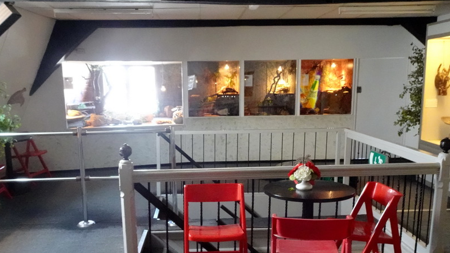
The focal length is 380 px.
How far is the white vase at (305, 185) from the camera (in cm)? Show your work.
Edges: (295, 186), (312, 186)
Physical size ≈ 13.3 cm
Size in the image = 312 - 295 = 17 px
Depth = focal length × physical size / size in the image = 380 × 13.3 / 17 = 297.3 cm
